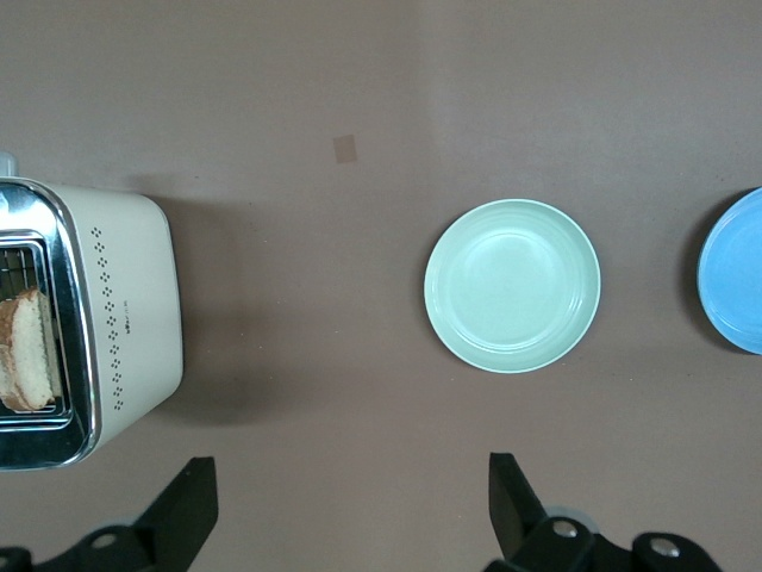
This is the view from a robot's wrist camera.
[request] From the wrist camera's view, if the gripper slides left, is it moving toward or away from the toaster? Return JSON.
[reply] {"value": "toward"}
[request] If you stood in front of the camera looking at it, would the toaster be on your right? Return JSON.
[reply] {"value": "yes"}
